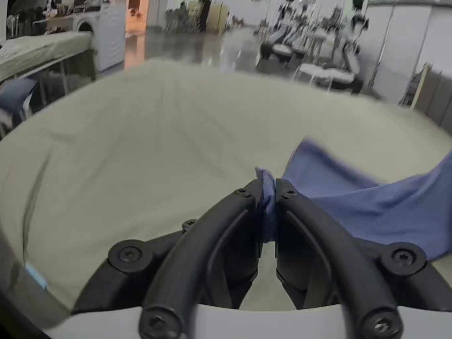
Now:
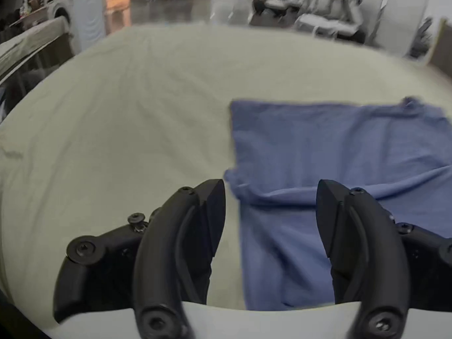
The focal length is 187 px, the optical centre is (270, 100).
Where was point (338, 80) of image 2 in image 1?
[315, 122]
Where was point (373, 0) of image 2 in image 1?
[371, 48]
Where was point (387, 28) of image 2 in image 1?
[384, 75]
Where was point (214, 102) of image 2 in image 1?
[225, 129]
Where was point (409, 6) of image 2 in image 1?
[405, 54]
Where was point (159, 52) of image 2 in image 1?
[184, 88]
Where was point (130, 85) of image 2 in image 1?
[165, 109]
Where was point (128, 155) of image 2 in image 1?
[169, 151]
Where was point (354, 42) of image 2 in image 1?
[349, 92]
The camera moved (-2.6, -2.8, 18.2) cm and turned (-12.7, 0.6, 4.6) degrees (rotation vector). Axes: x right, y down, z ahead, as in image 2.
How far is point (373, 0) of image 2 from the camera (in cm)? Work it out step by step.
Match in image 1: (371, 48)
Lens distortion: too large to triangulate
Depth by eye ≈ 302.7 cm
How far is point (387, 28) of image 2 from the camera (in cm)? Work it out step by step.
Match in image 1: (384, 75)
Lens distortion: too large to triangulate
Depth by eye ≈ 272.3 cm
